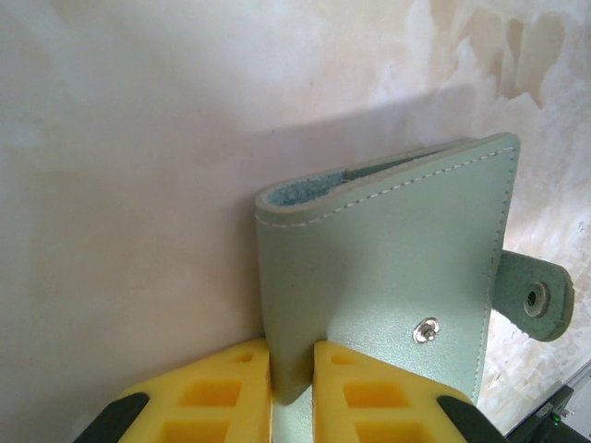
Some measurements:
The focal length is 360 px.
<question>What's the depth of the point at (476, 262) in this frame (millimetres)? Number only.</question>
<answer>105</answer>
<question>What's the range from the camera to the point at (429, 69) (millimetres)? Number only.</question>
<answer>89</answer>
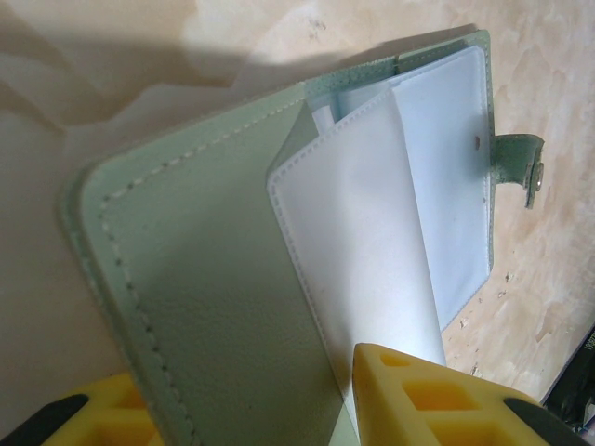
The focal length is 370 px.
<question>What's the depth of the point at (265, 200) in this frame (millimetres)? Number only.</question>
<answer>68</answer>
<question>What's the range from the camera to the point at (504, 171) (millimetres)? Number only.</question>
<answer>145</answer>
